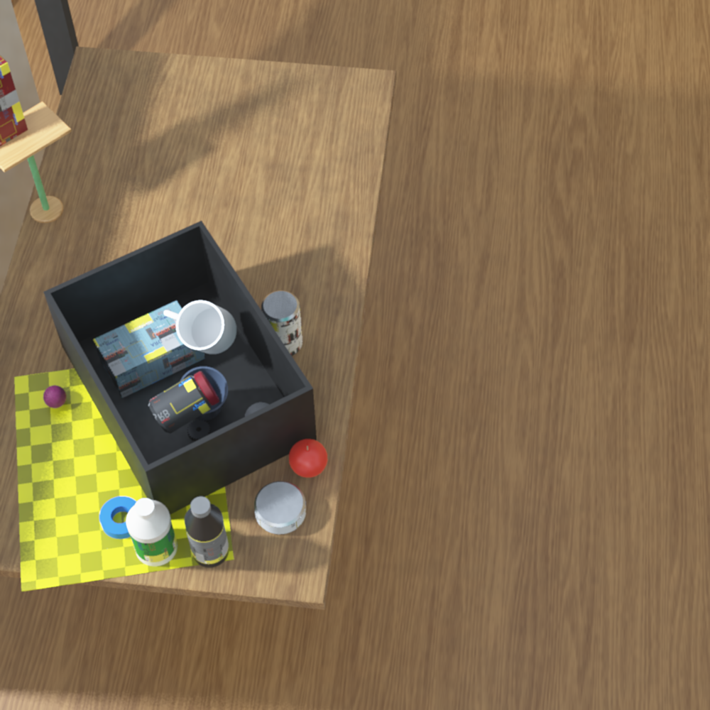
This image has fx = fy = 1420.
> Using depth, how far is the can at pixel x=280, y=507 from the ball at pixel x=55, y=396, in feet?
around 1.5 ft
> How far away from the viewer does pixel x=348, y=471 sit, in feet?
around 10.1 ft
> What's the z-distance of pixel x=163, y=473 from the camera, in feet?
around 7.4 ft
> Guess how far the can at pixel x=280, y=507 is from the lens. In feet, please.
around 7.6 ft
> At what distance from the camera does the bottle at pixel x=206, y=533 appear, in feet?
around 7.2 ft
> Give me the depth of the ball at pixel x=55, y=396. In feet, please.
around 8.0 ft
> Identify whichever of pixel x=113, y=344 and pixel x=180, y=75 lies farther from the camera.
pixel x=180, y=75
